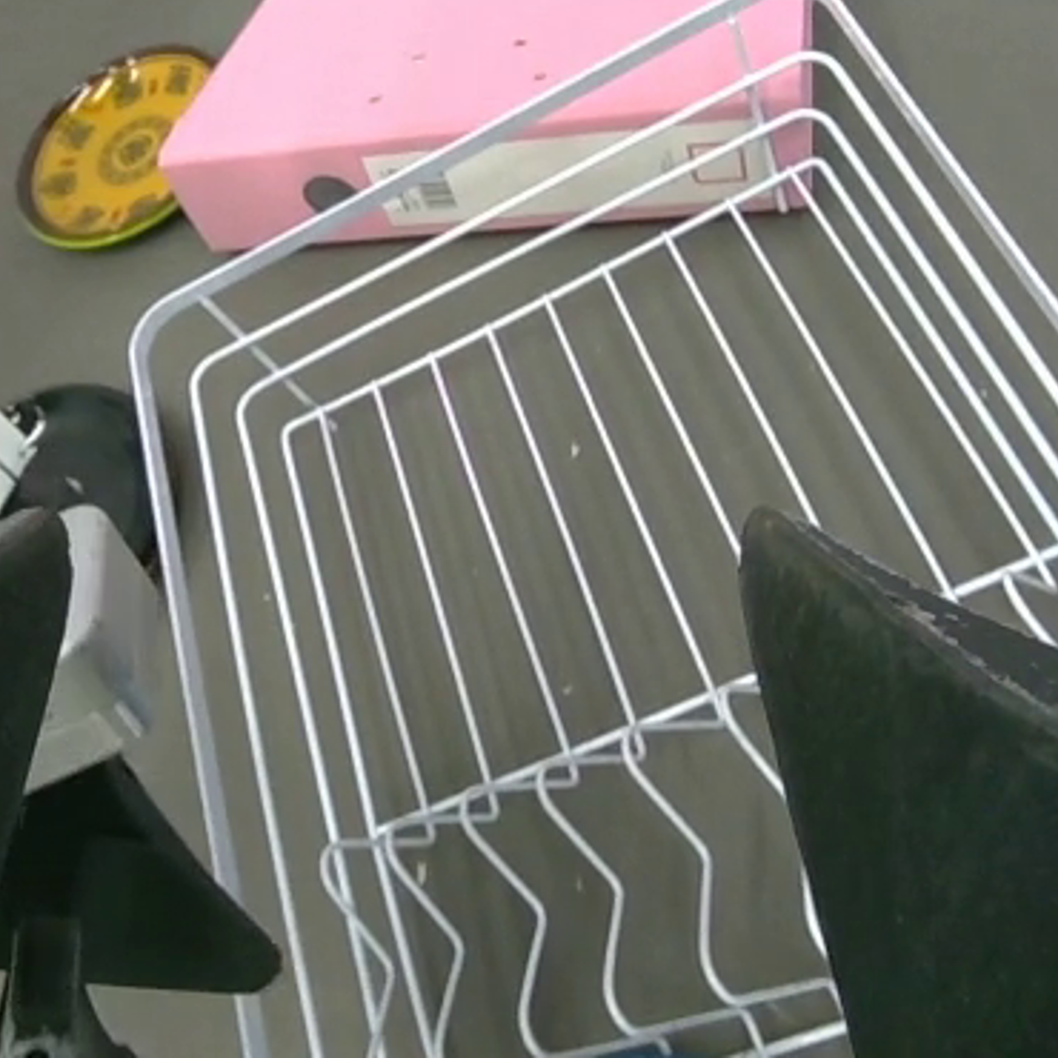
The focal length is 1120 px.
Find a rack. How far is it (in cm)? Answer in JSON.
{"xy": [473, 478], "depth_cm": 50.5}
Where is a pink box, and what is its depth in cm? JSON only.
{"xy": [436, 7], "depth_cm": 60.0}
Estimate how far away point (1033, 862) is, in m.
0.079
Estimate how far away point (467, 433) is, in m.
0.520
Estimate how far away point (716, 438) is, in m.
0.475
